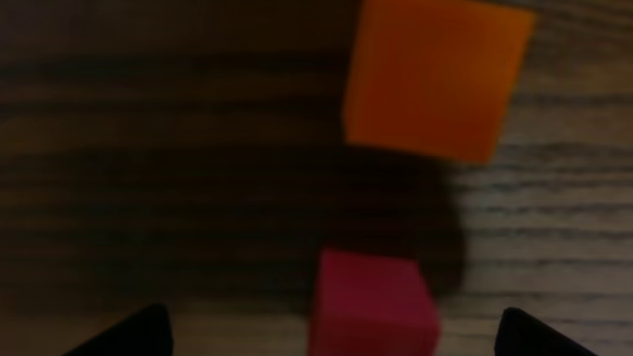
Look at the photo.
Query: vertical offset, wrist-cam image, gripper line to the red cube located at x=369, y=327
Result: Up: 1.2 cm.
Query: Distance between end-effector fingertips and the orange cube located at x=438, y=71?
(1) 10.6 cm
(2) 6.4 cm
(3) 3.9 cm
(4) 17.4 cm
Result: 2
Query: what sideways move puts the gripper in line with the red cube located at x=369, y=327?
Result: Right: 0.9 cm.
